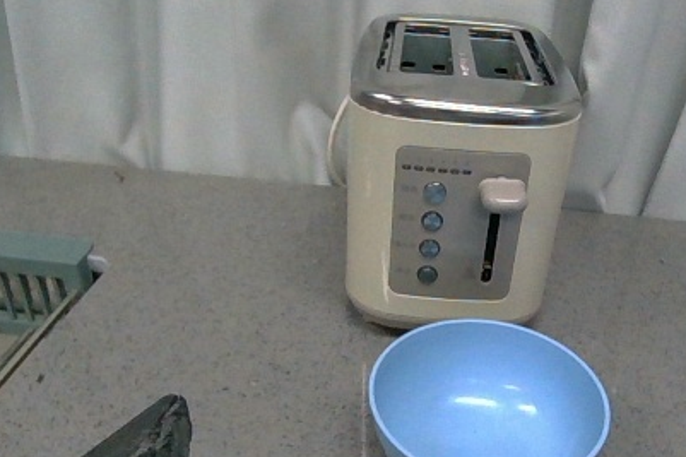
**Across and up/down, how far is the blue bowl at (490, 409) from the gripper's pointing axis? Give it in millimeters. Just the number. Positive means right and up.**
46, -216

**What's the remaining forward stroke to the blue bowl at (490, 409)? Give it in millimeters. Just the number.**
265

